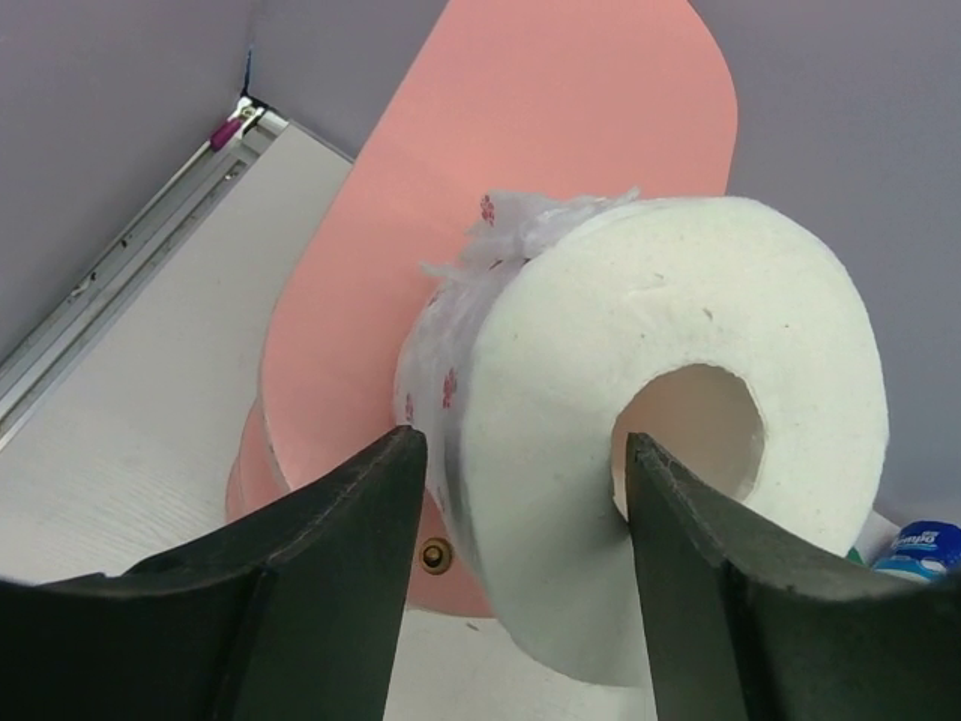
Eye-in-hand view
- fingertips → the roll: 0.043 meters.
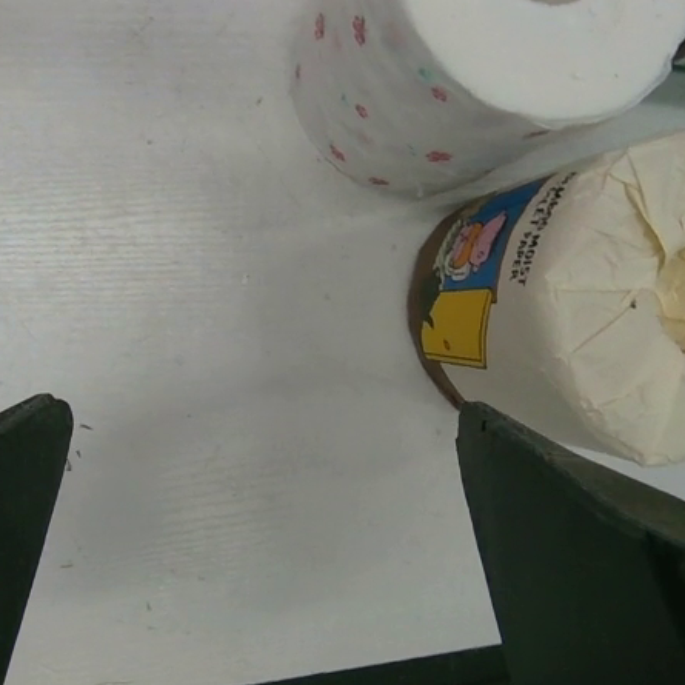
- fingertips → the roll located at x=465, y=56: 0.124 meters.
